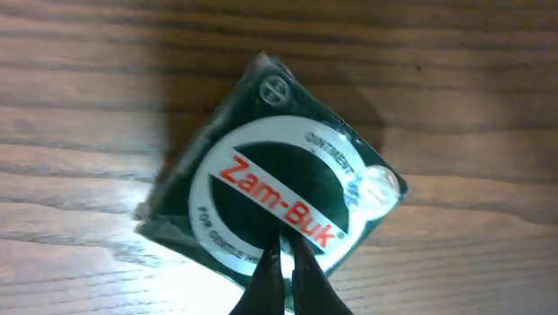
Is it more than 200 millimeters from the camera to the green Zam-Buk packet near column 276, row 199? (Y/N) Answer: N.
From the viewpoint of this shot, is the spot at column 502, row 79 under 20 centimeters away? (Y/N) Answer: Y.
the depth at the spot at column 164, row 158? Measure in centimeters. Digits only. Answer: 10.4
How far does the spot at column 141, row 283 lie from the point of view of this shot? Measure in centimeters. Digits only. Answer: 11.7
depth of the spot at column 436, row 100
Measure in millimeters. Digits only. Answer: 114
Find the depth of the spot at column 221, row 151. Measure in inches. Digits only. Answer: 3.5
